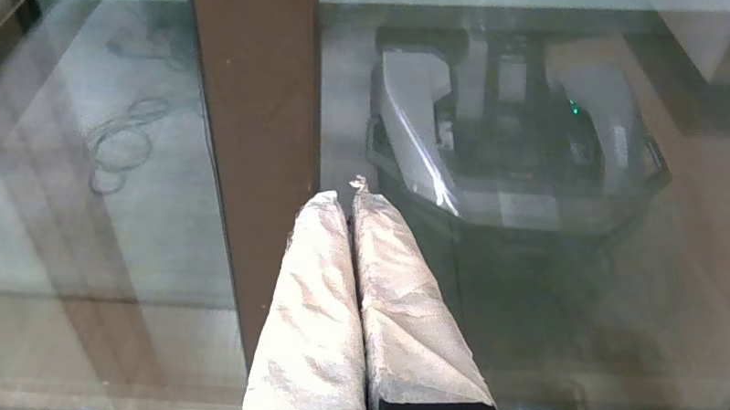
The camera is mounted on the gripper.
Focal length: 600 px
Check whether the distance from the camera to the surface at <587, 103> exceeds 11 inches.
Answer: yes
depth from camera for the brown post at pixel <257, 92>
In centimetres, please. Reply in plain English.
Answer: The camera sees the brown post at pixel <257, 92> at a depth of 46.8 centimetres.
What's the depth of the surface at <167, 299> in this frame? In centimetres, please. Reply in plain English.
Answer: The range from the camera to the surface at <167, 299> is 73.7 centimetres.
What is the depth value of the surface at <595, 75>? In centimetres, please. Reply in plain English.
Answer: From the viewpoint of this photo, the surface at <595, 75> is 53.3 centimetres away.
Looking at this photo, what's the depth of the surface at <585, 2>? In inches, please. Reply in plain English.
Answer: From the lens, the surface at <585, 2> is about 19.3 inches away.
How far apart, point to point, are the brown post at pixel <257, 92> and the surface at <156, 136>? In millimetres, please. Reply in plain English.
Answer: As the crow flies, the brown post at pixel <257, 92> to the surface at <156, 136> is 146 millimetres.
